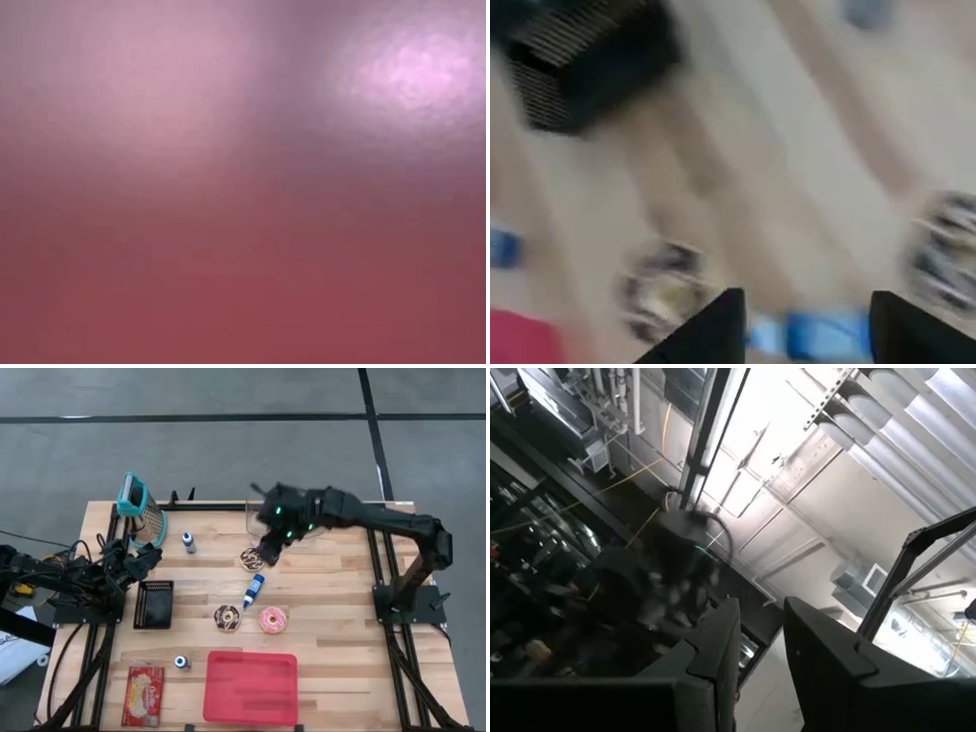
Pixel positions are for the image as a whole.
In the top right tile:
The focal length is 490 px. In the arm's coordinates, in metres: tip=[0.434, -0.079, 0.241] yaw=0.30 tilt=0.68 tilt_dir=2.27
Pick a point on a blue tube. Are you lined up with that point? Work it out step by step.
Blue tube: at (808, 334)
Where the gripper would land if lowered vertically: (886, 342)
Gap right in the image ≈ -0.048 m
Gap up in the image ≈ 0.004 m
Image right, in the arm's axes = (cos(yaw), sin(yaw)) = (cos(0.30), sin(0.30)) = (0.955, 0.296)
Image up, in the arm's axes = (-sin(yaw), cos(yaw)) = (-0.296, 0.955)
Move = gap right × image right + gap up × image up = -0.048 × (0.955, 0.296) + 0.004 × (-0.296, 0.955) = (-0.047, -0.010) m
Target = tip + move = (0.434, -0.079) + (-0.047, -0.010) = (0.387, -0.089) m
Length of the move = √((-0.047)² + (-0.010)²) = 0.048 m
Lined up (within 0.02 m)? 0.048 ≥ 0.02, so no
